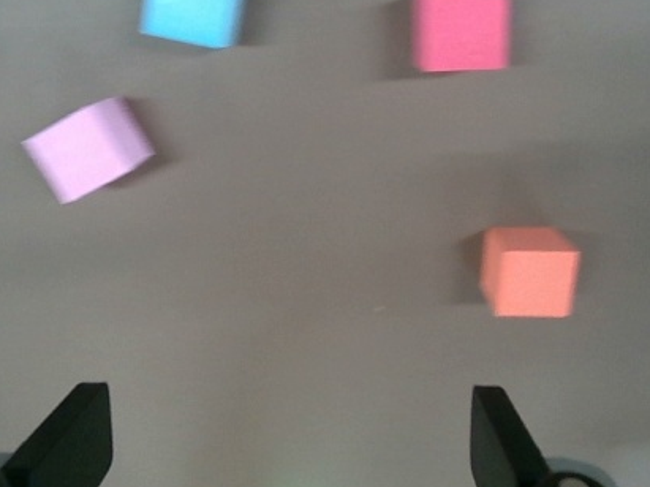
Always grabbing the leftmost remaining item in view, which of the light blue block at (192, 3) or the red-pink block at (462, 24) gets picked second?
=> the red-pink block
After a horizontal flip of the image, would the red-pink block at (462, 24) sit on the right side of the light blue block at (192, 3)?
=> no
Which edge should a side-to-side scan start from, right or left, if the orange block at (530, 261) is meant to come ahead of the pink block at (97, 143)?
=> right
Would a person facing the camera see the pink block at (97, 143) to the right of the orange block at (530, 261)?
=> yes
